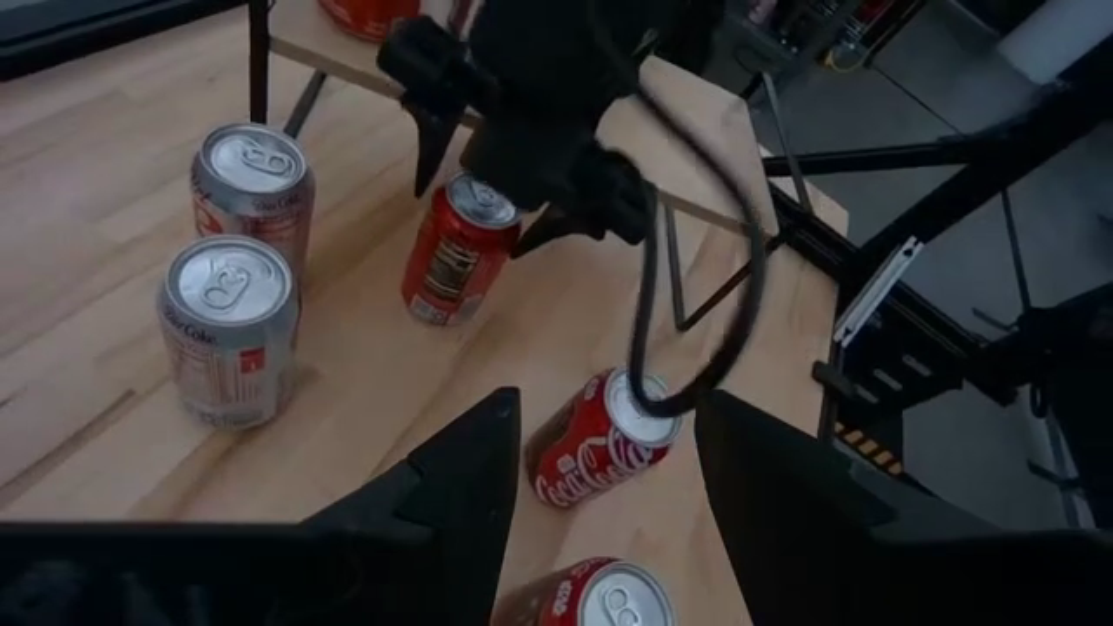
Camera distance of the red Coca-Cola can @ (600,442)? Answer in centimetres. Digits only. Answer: 33.4
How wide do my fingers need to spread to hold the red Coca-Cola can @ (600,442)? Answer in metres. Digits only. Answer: 0.060
